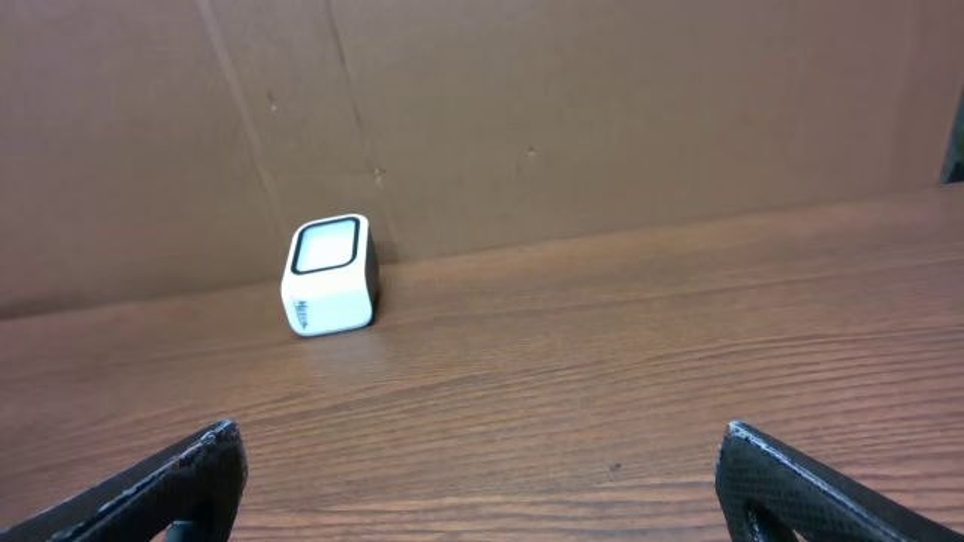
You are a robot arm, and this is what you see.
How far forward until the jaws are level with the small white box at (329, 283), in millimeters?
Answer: 368
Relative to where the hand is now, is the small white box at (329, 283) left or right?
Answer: left
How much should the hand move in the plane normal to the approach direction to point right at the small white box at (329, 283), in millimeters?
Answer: left 152 / down 147
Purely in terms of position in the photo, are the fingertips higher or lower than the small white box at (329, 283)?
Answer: lower
